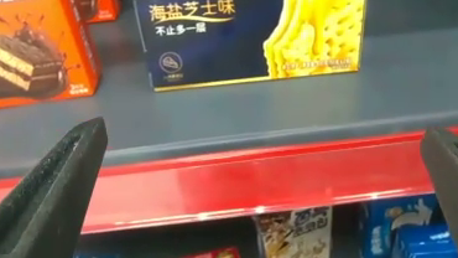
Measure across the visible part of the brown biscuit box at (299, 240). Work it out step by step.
Actual size ≈ 11.1 cm
Edges: (260, 248), (331, 235)
Apparent size = sqrt((331 - 260)^2 + (248 - 235)^2) = 72 px
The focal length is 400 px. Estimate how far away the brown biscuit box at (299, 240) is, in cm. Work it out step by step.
Distance from the camera = focal length * actual size / apparent size = 400 * 11.1 / 72 = 61.7 cm
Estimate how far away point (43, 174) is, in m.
0.10
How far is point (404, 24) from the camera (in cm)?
38.6
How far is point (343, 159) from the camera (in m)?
0.26
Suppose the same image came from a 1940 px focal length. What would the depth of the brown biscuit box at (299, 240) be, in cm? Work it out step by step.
Distance from the camera = focal length * actual size / apparent size = 1940 * 11.1 / 72 = 299.1 cm
